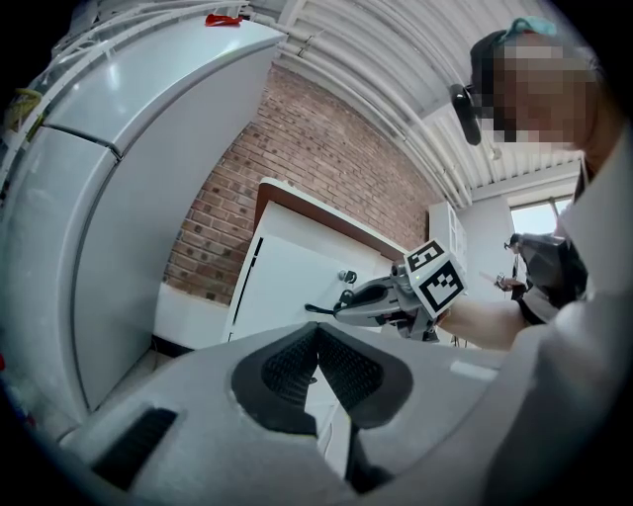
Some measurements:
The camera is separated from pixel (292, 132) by 36.9 in.
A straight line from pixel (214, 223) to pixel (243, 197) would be 8.7 in long.
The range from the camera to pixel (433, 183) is 78.4 in.
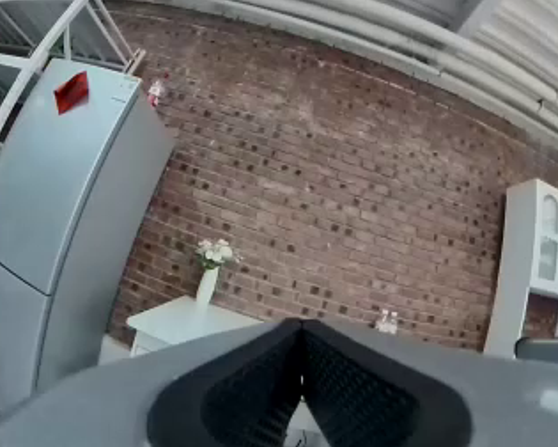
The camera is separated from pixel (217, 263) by 50.6 in.
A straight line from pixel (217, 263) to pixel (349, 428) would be 49.3 in long.
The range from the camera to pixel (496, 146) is 62.1 in.
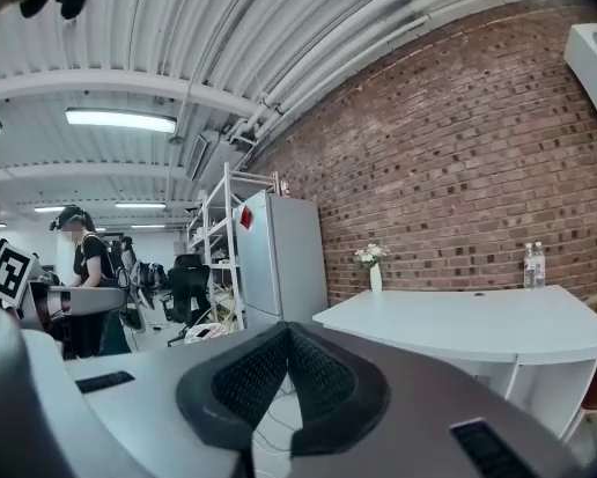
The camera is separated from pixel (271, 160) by 84.0 in.
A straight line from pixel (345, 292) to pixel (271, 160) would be 70.7 in long.
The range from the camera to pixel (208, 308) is 77.2 in.
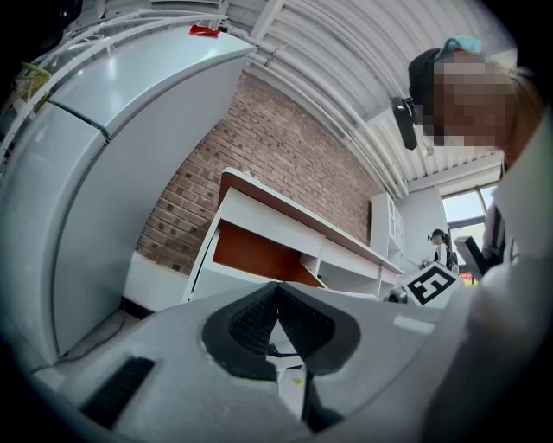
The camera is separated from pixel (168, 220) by 25.0 in.
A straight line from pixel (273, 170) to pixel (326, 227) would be 32.5 in long.
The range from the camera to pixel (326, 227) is 13.6 in.
